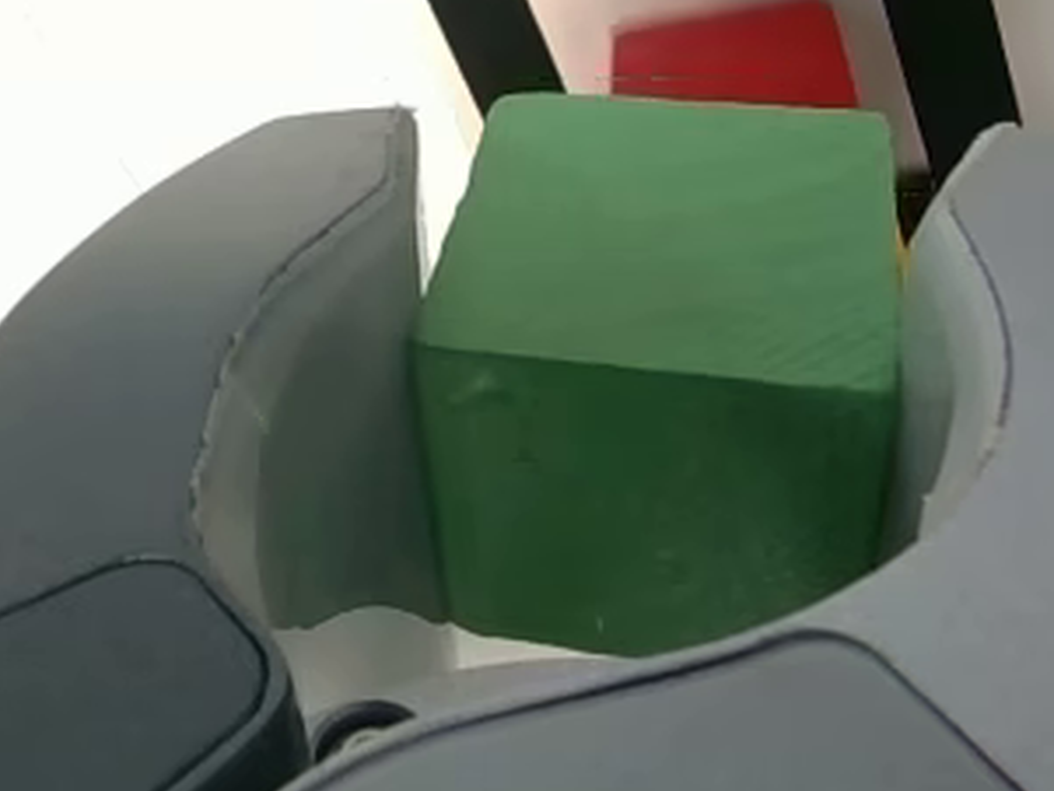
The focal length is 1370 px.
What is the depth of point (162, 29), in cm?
27.7
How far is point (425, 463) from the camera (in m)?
0.114
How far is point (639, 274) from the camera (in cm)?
11.0
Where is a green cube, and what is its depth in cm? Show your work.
Location: (656, 334)
Edge pixels: (413, 367), (893, 386)
Size in the image = √((893 − 413)² + (386 − 367)²) = 480 px
Physical size ≈ 3.6 cm
Distance = focal length × physical size ÷ size in the image = 1370 × 3.6 ÷ 480 = 10.3 cm
